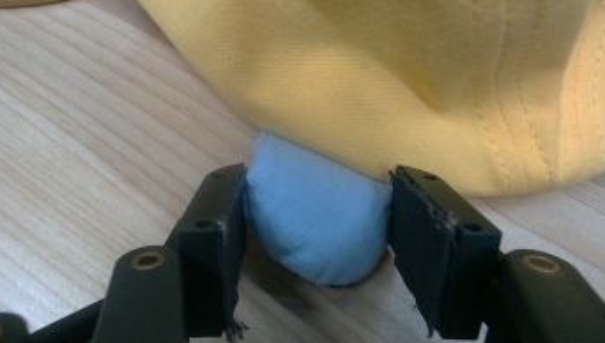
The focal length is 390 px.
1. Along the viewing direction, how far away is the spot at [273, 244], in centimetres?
8.7
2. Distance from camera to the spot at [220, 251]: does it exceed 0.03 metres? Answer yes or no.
yes
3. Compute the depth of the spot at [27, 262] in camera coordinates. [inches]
3.9
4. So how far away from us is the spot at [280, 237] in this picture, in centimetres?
8.6
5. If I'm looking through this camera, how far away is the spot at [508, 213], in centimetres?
12.5
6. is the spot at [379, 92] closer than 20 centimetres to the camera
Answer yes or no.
yes
